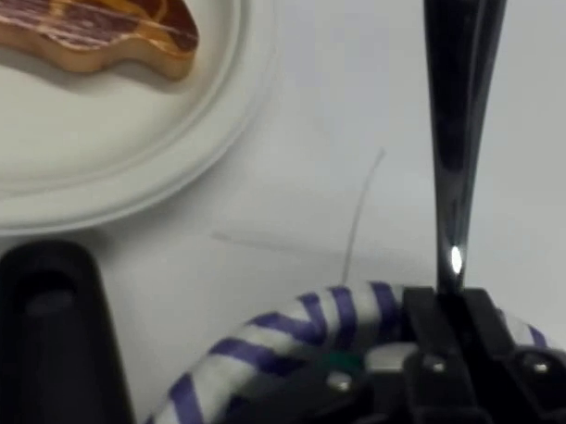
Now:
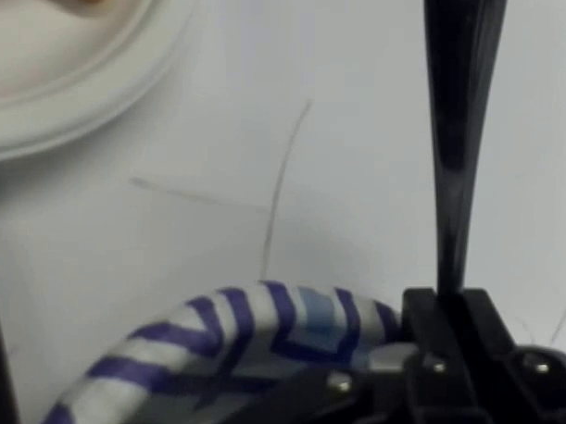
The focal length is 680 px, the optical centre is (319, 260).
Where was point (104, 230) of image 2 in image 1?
[188, 280]
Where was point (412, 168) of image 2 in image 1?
[492, 206]
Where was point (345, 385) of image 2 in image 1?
on the gripper
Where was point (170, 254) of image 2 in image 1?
[249, 300]
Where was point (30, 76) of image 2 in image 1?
[123, 149]
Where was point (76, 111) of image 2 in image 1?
[158, 177]
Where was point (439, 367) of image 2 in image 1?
on the gripper
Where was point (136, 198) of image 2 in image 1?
[218, 250]
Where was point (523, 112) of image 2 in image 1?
out of view
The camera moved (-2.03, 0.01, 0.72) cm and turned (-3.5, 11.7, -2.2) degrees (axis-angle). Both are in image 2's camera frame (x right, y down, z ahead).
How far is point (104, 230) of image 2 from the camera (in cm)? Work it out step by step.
In image 1: (188, 280)
Lens distortion: small
With the camera's turn undone = (188, 280) rotated by (3.5, -11.7, 2.2) degrees = (36, 230)
Shift in x = 36 - 104 = -68 px
Pixels from centre = 36 - 319 = -283 px
Depth = (focal length * move right - pixels from centre * move ahead) / shift = (680 * (-2.03) - (-283) * 0.72) / (-68) = (-1380.4 - (-203.76)) / (-68) = -1176.64 / (-68) = 17.3 cm
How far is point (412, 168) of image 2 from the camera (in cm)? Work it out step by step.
In image 1: (492, 206)
Lens distortion: small
With the camera's turn undone = (492, 206) rotated by (3.5, -11.7, 2.2) degrees = (353, 170)
Shift in x = 353 - 412 = -59 px
Pixels from centre = 353 - 319 = 34 px
Depth = (focal length * move right - pixels from centre * move ahead) / shift = (680 * (-2.03) - 34 * 0.72) / (-59) = (-1380.4 - 24.48) / (-59) = -1404.88 / (-59) = 23.8 cm
